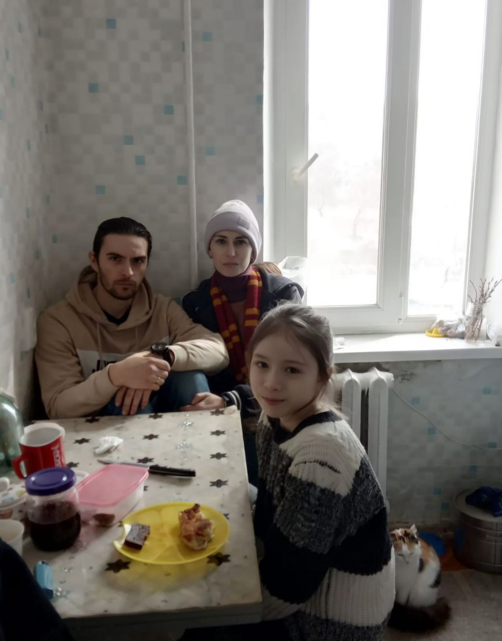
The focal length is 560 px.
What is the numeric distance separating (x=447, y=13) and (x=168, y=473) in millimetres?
2021

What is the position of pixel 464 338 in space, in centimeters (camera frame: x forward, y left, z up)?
(227, -86, -7)

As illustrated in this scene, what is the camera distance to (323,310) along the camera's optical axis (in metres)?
2.34

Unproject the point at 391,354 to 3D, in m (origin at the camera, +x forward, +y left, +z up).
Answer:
(2.13, -0.54, -0.13)

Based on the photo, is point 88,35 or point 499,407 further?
point 499,407

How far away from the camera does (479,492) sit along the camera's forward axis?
7.08 ft

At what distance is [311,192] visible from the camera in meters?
2.27

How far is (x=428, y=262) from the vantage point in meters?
2.35

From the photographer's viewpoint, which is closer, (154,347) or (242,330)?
(154,347)

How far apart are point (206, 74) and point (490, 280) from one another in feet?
4.51

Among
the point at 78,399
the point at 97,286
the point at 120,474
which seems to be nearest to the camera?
the point at 120,474

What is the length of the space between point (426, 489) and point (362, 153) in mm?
1388

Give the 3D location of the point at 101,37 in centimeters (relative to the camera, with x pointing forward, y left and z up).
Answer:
(183, 49, 92)

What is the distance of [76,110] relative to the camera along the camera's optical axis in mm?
1870

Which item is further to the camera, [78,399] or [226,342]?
[226,342]

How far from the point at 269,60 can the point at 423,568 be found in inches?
72.5

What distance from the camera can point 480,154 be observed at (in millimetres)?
2256

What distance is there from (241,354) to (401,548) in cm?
81

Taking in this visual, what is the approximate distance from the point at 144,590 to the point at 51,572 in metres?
0.14

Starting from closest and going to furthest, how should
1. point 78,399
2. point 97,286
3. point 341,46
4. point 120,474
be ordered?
point 120,474
point 78,399
point 97,286
point 341,46

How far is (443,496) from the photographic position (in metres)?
2.31

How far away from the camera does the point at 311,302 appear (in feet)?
7.76

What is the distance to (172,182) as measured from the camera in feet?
6.38
